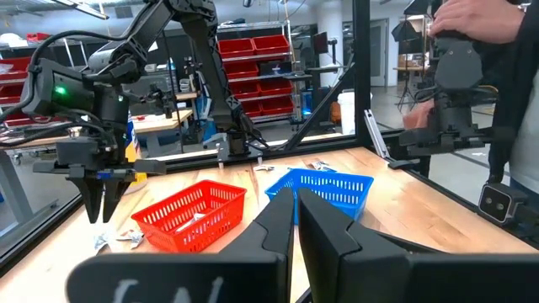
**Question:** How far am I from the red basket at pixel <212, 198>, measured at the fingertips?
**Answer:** around 423 mm

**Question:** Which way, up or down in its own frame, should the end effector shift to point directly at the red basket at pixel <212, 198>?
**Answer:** down

